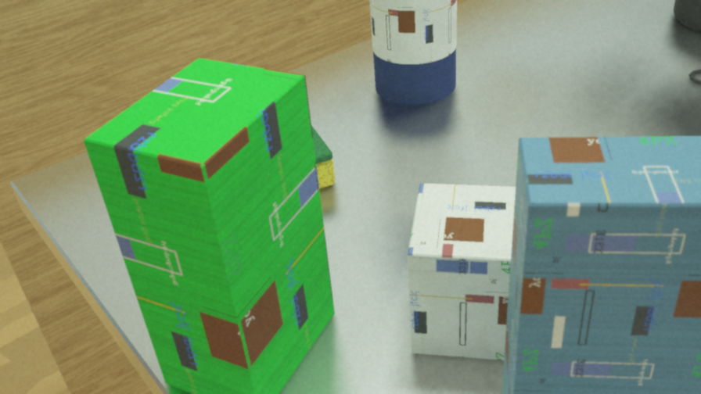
In terms of distance to the camera, between pixel (x=451, y=292) and the box at (x=221, y=224) the larger belongs to pixel (x=451, y=292).
From where the picture was taken, pixel (x=649, y=252) is about 232mm away.
distance from the box at (x=221, y=224) to pixel (x=451, y=292) is roughly 137mm
Going straight from pixel (x=700, y=295) to pixel (x=649, y=252) covers 26mm.
The direct distance between pixel (x=541, y=330) and pixel (x=337, y=1) works out to 819mm.
